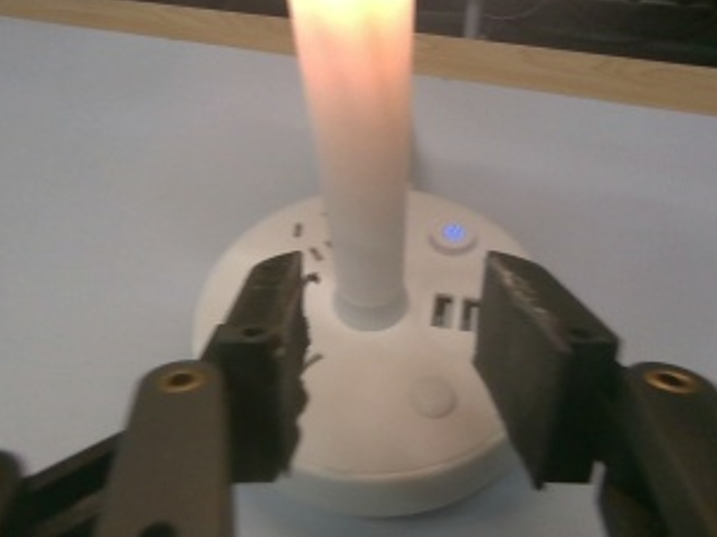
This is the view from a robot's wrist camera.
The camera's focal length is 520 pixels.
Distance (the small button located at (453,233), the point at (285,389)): 117 mm.
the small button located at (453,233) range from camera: 183 mm.
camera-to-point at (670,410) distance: 64 mm.
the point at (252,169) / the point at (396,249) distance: 145 mm.
